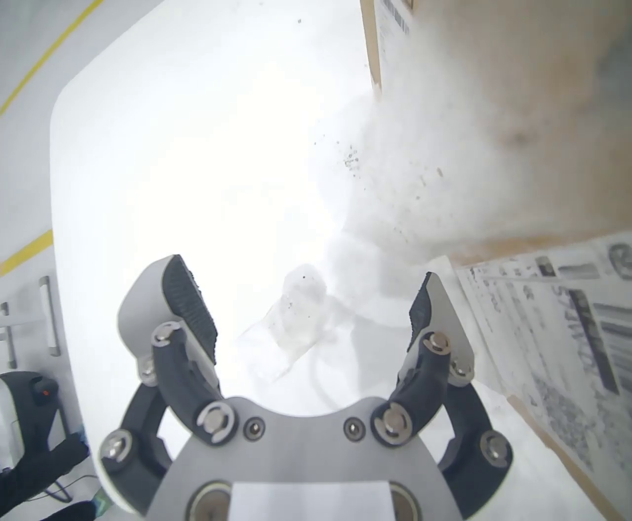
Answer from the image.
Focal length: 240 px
> From this vantage point, how far off is the spot at (58, 278)? Answer in a sentence.
From where the picture was taken, the spot at (58, 278) is about 300 millimetres away.
> Which of the spot at (337, 355) and the spot at (69, 144) is at the greater distance from the camera? Answer in a sentence.
Out of the spot at (337, 355) and the spot at (69, 144), the one further from the camera is the spot at (69, 144).
> Who's farther from the camera here, the spot at (378, 61) or the spot at (272, 92)? Answer in a sentence.
Comparing how far the spot at (378, 61) and the spot at (272, 92) are from the camera, the farther is the spot at (272, 92).
> Taking depth into account, what's the distance between the spot at (58, 278) and the spot at (272, 92)? Answer in a sentence.
The straight-line distance between the spot at (58, 278) and the spot at (272, 92) is 368 millimetres.
> how far away is the spot at (237, 87) from the camera in this shot
Answer in a sentence.
Relative to the camera, the spot at (237, 87) sits at a depth of 213 millimetres.
> Need depth of the spot at (534, 340) from the camera. Answer in a sentence.
The camera is separated from the spot at (534, 340) by 81 millimetres.
